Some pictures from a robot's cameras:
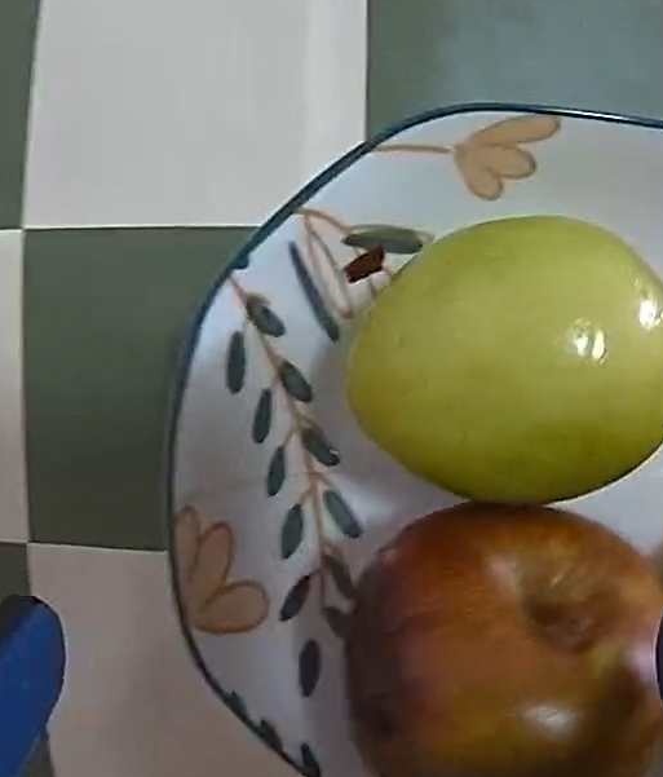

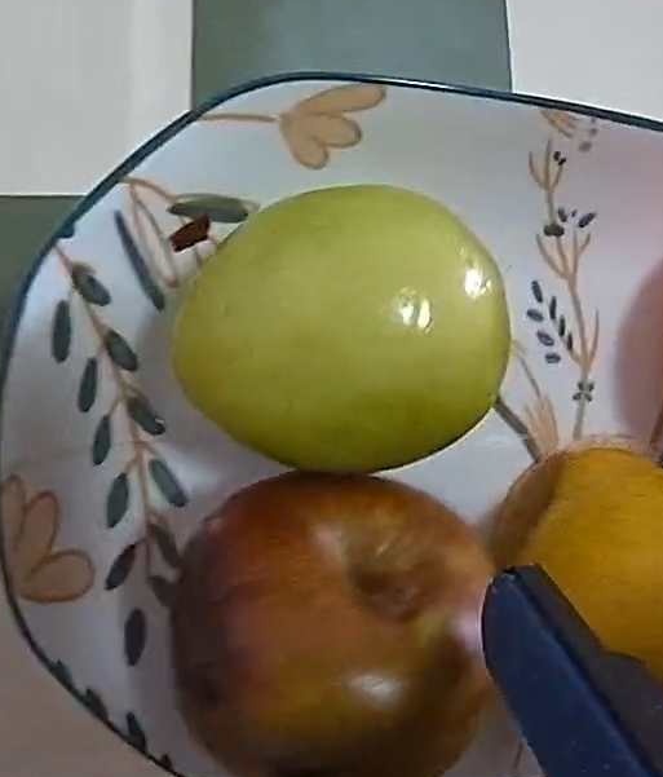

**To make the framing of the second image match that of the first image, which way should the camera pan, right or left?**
left

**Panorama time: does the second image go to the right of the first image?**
yes

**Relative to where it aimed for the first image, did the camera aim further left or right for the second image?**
right

